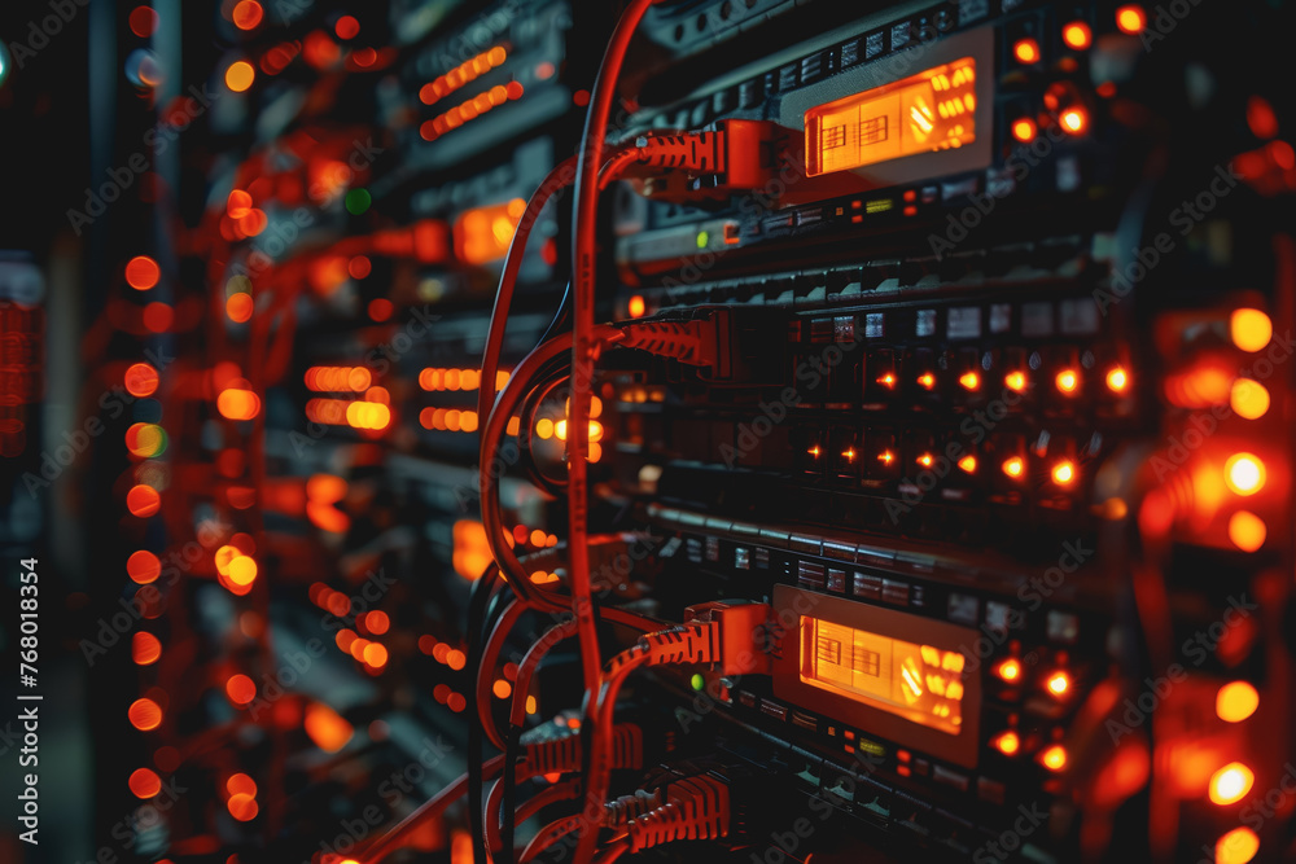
### Which object, point (x=1041, y=297) or the cable connector near (x=706, y=161), has more distance to the camera?
The cable connector near (x=706, y=161).

### Find the distance between the illuminated display screen near (x=884, y=672) and the cable connector near (x=706, y=161).
133 mm.

### The illuminated display screen near (x=884, y=672): less than 90 mm from camera? True or false?
False.

